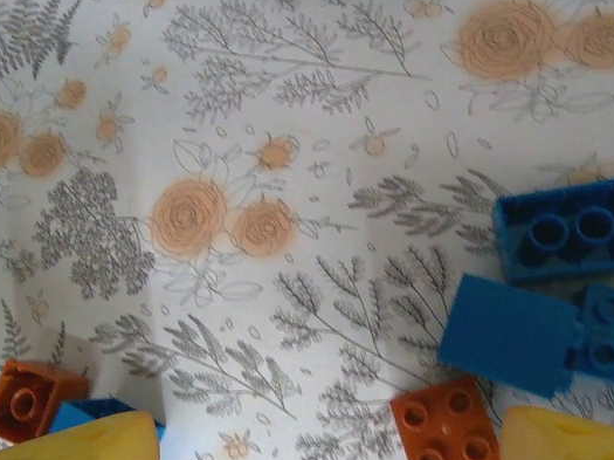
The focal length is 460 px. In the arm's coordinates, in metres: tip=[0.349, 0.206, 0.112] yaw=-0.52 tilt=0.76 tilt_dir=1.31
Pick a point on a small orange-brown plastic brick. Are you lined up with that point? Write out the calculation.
Small orange-brown plastic brick: pixel (443, 425)
Where the gripper would land if it went straight down: (385, 412)
Error right in the picture ≈ 0.023 m
Error up in the picture ≈ -0.004 m
Picture right, in the arm's axes = (cos(yaw), sin(yaw)) = (cos(-0.52), sin(-0.52)) = (0.868, -0.497)
Picture up, in the arm's axes = (-sin(yaw), cos(yaw)) = (0.497, 0.868)
Move = error right * picture right + error up * picture up = 0.023 * (0.868, -0.497) + (-0.004) * (0.497, 0.868) = (0.018, -0.015) m
Target = tip + move = (0.349, 0.206) + (0.018, -0.015) = (0.367, 0.191) m
Length of the move = sqrt(0.018^2 + (-0.015)^2) = 0.023 m
Lined up (within 0.02 m)? 0.023 >= 0.02, so no
